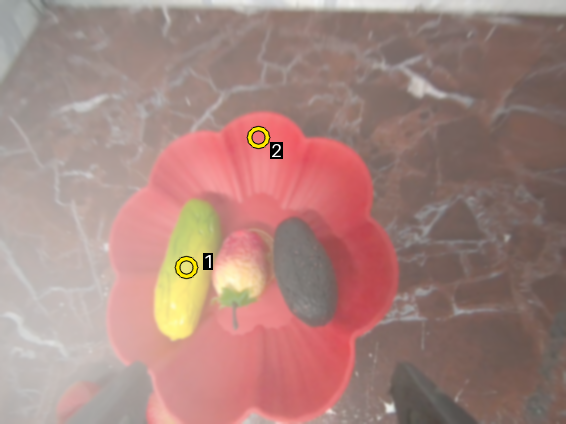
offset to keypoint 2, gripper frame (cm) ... 0.5 left, 3.9 up and 21.1 forward
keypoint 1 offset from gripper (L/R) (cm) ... 7.0 left
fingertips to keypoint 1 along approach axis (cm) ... 13.3
